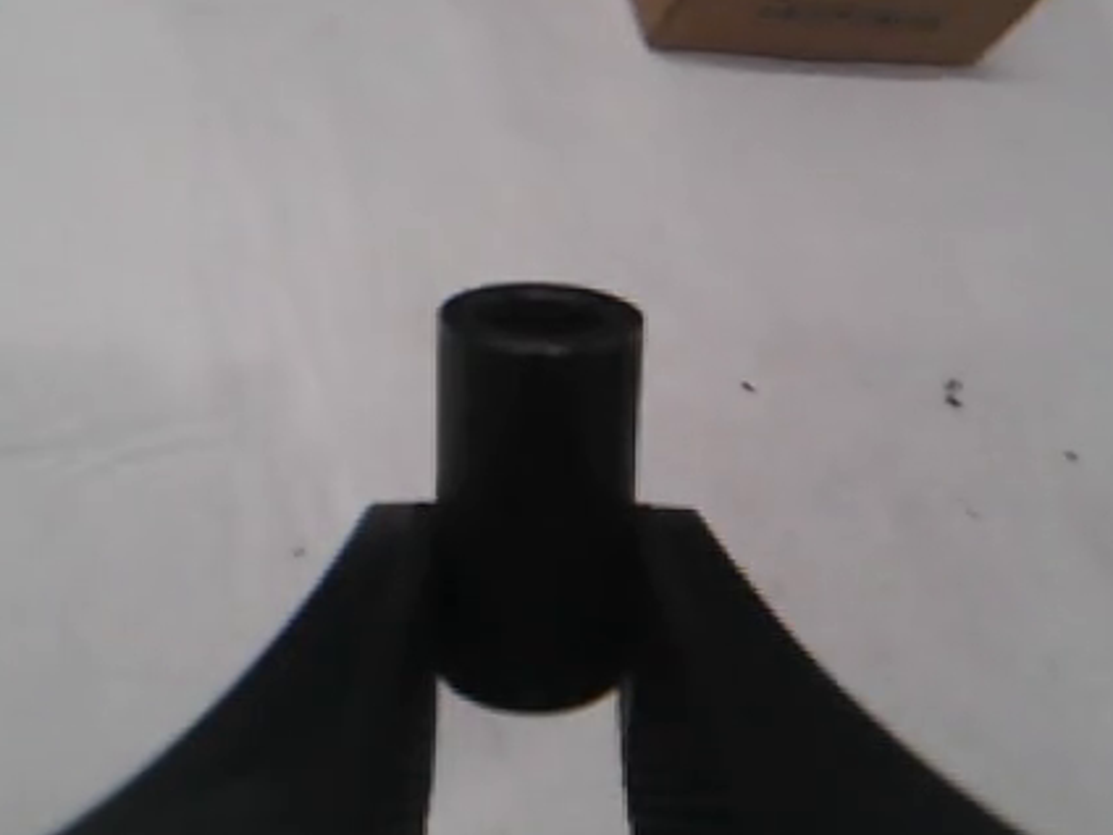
### Is the width of the black cylindrical sleeve at (542, 463) above 0.7 centimetres?
A: No B: Yes
B

### What is the maximum extent of the black cylindrical sleeve at (542, 463)?
A: 8 centimetres B: 4 centimetres C: 15 centimetres
B

### How much distance separates the camera from the black cylindrical sleeve at (542, 463)?
A: 11 centimetres B: 6 centimetres C: 3 centimetres D: 1 centimetre
A

